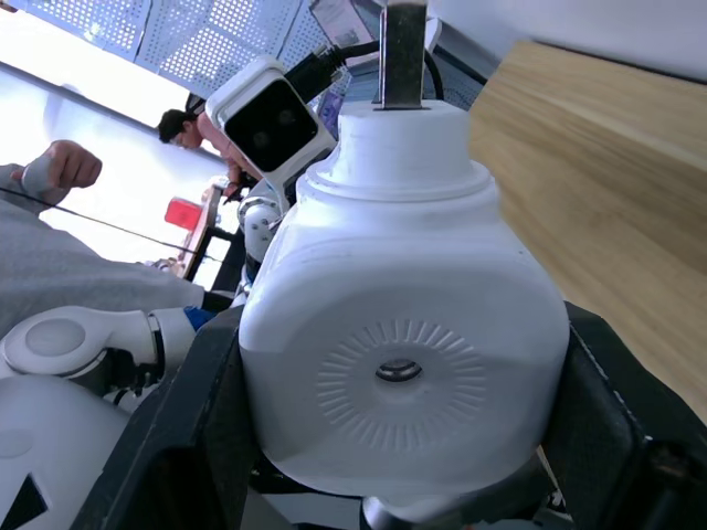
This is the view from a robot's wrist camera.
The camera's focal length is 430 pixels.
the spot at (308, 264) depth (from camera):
0.07 metres.
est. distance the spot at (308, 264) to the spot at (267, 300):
0.01 metres.
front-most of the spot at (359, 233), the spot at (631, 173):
The spot at (359, 233).
